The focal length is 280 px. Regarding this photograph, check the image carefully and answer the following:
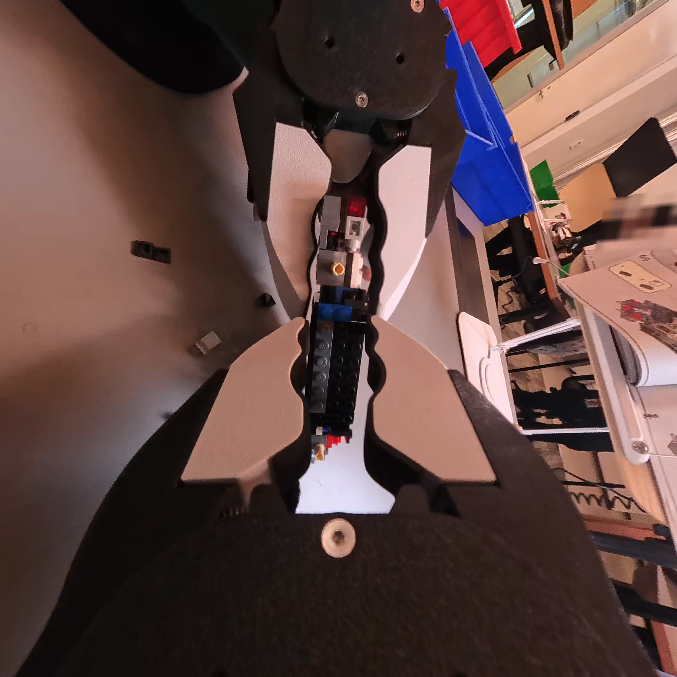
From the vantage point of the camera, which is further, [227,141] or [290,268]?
[227,141]

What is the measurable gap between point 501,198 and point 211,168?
24.66 inches

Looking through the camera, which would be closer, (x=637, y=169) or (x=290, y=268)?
(x=290, y=268)

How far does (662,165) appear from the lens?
133.9 cm

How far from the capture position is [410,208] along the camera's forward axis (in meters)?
0.14

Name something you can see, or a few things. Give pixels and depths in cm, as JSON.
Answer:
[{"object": "Lego chassis", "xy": [339, 366], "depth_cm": 14.2}]

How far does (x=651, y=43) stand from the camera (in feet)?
11.35

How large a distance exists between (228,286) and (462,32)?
76.2 centimetres

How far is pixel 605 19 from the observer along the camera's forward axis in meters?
4.05

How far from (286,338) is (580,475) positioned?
5177 mm

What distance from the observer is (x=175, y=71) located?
185 mm

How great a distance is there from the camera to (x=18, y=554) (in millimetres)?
103

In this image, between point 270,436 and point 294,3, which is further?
point 294,3

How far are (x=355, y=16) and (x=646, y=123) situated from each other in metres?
2.19

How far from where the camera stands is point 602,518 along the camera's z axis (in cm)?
169.2

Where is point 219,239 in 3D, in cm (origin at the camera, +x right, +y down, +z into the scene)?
(-7.9, -6.6, 18.8)

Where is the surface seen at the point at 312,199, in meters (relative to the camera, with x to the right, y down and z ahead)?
(-0.012, -0.064, 0.131)

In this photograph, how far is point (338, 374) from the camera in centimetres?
14.2
